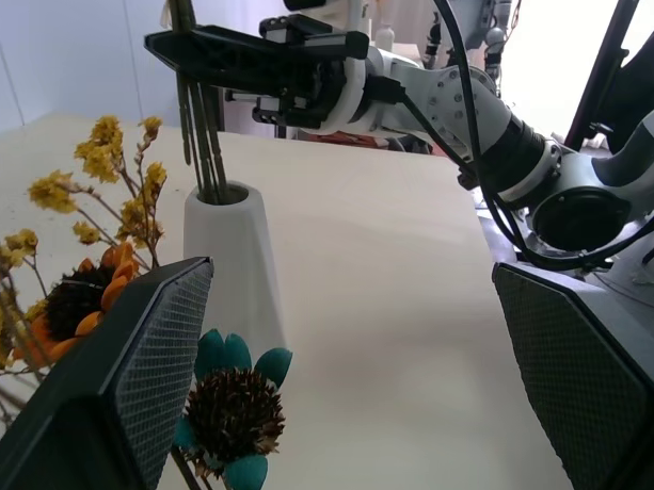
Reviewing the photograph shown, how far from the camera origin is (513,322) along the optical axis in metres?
0.095

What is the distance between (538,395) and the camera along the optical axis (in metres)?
0.083

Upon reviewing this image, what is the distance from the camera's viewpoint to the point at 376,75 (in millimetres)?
285

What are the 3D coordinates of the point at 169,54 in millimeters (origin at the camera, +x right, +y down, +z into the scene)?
(-76, -92, 202)

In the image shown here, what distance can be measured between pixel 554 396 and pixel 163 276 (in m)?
0.078

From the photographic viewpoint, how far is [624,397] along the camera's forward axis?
0.200ft

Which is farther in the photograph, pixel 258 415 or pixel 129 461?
pixel 258 415

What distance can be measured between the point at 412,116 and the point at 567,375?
26.7 cm

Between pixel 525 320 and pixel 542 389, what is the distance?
0.015m

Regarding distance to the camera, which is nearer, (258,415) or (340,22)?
(258,415)

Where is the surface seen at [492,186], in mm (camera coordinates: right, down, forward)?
(131, -46, 334)

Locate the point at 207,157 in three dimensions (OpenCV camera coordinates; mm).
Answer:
(-65, -48, 230)

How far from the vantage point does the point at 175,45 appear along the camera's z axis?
0.201 metres

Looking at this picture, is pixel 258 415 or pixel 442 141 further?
pixel 442 141

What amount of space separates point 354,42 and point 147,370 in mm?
206

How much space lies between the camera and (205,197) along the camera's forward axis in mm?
242

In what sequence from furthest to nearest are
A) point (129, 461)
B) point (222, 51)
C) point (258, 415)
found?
point (222, 51), point (258, 415), point (129, 461)

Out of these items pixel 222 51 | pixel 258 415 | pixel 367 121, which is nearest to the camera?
pixel 258 415

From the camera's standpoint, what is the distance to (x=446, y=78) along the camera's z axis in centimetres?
30.1

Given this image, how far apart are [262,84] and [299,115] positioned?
0.034 metres

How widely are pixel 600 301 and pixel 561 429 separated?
2.4 cm

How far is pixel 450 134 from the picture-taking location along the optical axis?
316 mm

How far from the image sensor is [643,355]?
0.062 meters
